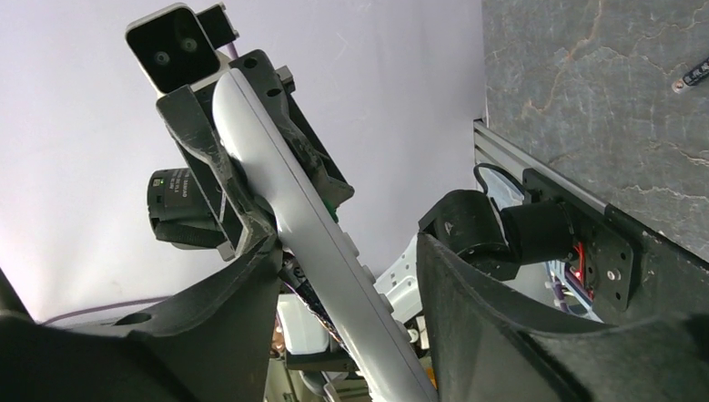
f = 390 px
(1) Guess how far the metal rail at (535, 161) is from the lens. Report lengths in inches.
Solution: 19 in
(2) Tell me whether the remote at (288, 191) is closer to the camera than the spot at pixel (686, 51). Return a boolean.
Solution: true
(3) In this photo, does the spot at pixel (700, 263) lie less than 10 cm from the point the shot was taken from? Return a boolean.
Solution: false
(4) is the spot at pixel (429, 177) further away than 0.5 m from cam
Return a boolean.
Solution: true
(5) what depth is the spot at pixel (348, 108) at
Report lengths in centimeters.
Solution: 65 cm
